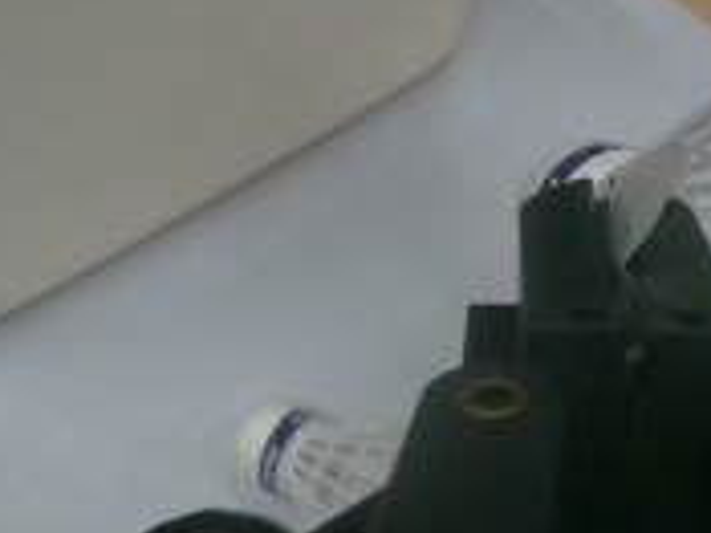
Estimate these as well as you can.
I need the actual distance from the spot at pixel (201, 221) to the spot at pixel (67, 160), not the on-screen one.
=> about 7.5 cm
Who is nearer to the camera, the spot at pixel (67, 160) or the spot at pixel (2, 356)?
=> the spot at pixel (67, 160)
Which one is more distant from the lens: the spot at pixel (156, 120) or the spot at pixel (201, 221)?
=> the spot at pixel (201, 221)
camera to the spot at pixel (144, 14) distance pls
=> about 23.9 cm
As seen in the photo, which lies farther from the camera: the spot at pixel (188, 189) or the spot at pixel (615, 457)?
=> the spot at pixel (188, 189)
Work out how far the spot at pixel (2, 356) is from the spot at pixel (144, 14).
=> about 13.1 cm
Report the point-to-point distance between the spot at pixel (615, 457) and the spot at pixel (188, 189).
=> about 25.2 cm
